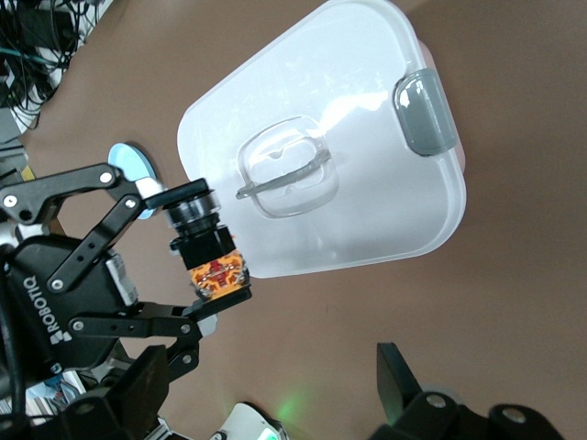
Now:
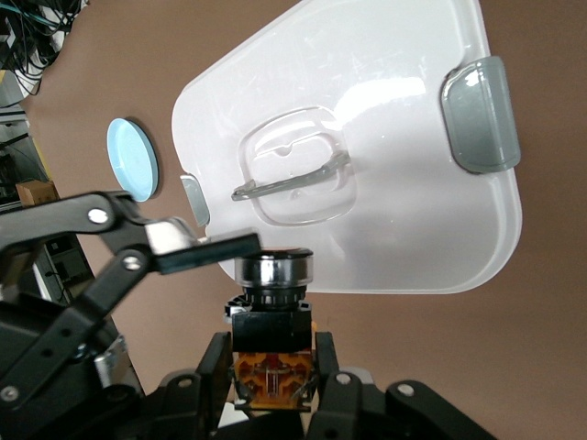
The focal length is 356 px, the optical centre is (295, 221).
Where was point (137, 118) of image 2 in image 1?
[136, 142]
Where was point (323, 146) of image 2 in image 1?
[308, 147]
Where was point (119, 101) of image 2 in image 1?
[118, 127]
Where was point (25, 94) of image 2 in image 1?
[22, 130]
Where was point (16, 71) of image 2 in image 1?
[15, 108]
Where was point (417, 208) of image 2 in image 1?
[386, 188]
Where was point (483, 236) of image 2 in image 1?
[437, 204]
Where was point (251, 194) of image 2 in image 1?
[252, 192]
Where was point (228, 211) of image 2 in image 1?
[233, 209]
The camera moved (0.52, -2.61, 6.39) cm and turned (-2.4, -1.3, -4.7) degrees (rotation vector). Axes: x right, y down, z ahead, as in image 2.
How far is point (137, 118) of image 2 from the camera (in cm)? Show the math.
Match in image 1: (136, 142)
Lens distortion: small
Corrected for the turn = (136, 142) rotated by (2.4, 1.3, 4.7) degrees = (152, 115)
Shift in x = 152 − 137 = 15 px
Pixels from centre = 152 − 295 = -143 px
Depth = (focal length × move right − pixels from centre × move ahead) ÷ shift = (356 × 0.52 − (-143) × 6.39) ÷ 15 = (185.12 − (-913.77)) ÷ 15 = 1098.89 ÷ 15 = 73.3 cm
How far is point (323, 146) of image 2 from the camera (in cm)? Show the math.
Match in image 1: (308, 147)
Lens distortion: small
Corrected for the turn = (308, 147) rotated by (2.4, 1.3, 4.7) degrees = (323, 133)
Shift in y = 133 − 146 = -13 px
Pixels from centre = 133 − 221 = -88 px
Depth = (focal length × move down − pixels from centre × move ahead) ÷ shift = (356 × (-2.61) − (-88) × 6.39) ÷ (-13) = (-929.16 − (-562.32)) ÷ (-13) = -366.84 ÷ (-13) = 28.2 cm
